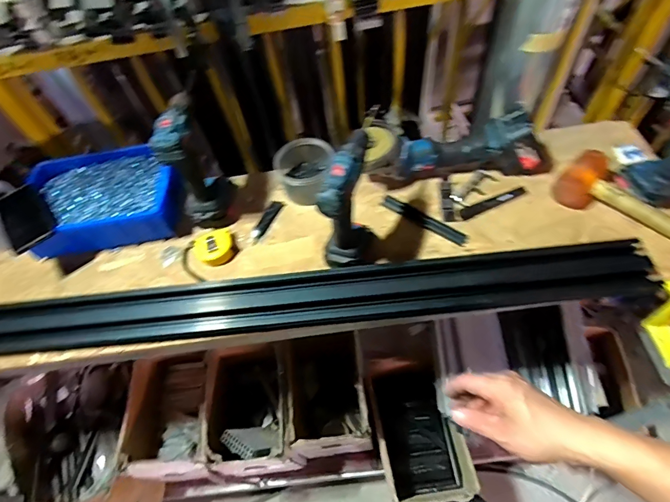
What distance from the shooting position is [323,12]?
0.765 meters

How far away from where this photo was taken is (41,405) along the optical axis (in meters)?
1.130

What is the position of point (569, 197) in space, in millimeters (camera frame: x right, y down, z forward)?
(426, -97, 716)

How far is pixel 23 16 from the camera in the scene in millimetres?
682

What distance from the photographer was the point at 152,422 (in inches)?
41.50

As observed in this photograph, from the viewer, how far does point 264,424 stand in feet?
3.824

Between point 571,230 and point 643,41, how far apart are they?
26.87 inches

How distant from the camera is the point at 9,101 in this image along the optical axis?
0.848 meters

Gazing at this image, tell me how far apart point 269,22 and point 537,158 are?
590 mm

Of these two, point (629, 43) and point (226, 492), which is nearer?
point (629, 43)

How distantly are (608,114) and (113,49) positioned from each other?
123.5 cm

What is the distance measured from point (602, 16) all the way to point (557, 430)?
1.234 meters

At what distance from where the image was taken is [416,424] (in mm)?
1183

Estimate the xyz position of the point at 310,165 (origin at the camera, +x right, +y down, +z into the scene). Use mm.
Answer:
(-54, -185, 856)

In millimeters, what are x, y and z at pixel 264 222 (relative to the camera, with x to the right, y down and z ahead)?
(-139, -56, 769)

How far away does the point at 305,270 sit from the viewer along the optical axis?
27.55 inches

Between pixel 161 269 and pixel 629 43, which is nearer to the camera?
pixel 161 269

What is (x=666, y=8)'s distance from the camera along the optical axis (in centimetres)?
88.0

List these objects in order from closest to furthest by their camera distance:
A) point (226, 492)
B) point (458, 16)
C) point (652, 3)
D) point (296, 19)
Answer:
point (296, 19), point (652, 3), point (226, 492), point (458, 16)

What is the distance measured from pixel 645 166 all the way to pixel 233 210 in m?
0.764

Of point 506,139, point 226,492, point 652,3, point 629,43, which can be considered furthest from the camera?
point 226,492

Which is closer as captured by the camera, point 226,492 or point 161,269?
point 161,269

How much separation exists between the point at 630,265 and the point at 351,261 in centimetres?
45.4
